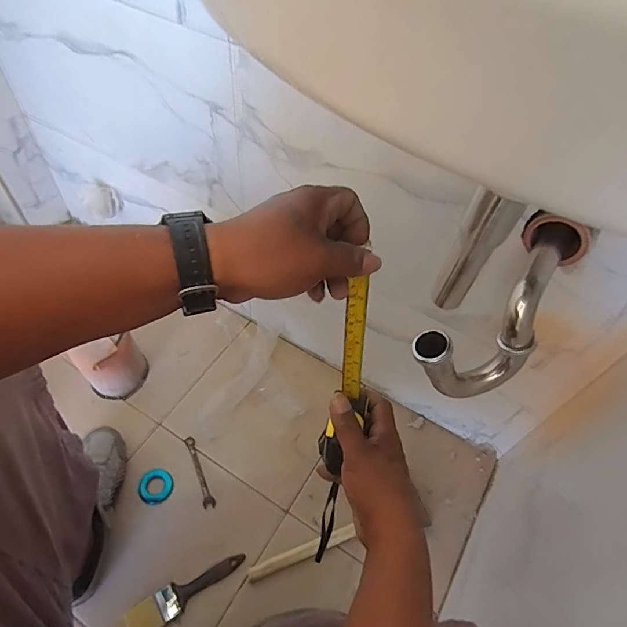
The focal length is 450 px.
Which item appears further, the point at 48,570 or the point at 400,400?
the point at 400,400

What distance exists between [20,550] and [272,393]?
21.74 inches

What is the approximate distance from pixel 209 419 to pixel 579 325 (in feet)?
2.156

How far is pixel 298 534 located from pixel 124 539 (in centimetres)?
29.8

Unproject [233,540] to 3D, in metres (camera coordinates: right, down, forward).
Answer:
(-0.136, 0.389, 0.764)

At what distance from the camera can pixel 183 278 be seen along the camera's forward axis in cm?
27.1

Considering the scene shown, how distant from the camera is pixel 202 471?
2.746 feet

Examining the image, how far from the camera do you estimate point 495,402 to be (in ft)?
2.523

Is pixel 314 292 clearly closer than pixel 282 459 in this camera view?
Yes

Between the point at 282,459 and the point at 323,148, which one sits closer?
the point at 323,148

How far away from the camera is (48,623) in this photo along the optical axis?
15.93 inches

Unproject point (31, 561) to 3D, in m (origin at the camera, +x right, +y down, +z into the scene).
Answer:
(-0.256, 0.226, 0.406)

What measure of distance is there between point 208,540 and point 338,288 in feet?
2.015

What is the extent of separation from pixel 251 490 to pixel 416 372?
1.276 ft

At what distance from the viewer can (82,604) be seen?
697 millimetres

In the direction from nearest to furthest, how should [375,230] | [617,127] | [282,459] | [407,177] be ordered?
[617,127]
[407,177]
[375,230]
[282,459]

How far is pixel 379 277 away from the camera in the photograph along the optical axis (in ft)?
2.085

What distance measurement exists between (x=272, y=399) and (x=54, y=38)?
747 millimetres

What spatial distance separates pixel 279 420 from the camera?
902 millimetres

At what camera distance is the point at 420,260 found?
599mm

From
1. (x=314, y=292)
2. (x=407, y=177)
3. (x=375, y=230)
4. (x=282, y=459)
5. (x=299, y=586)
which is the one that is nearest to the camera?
(x=314, y=292)

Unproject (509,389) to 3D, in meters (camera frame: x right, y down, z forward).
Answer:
(0.317, 0.124, 0.724)

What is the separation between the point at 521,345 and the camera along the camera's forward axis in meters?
0.488
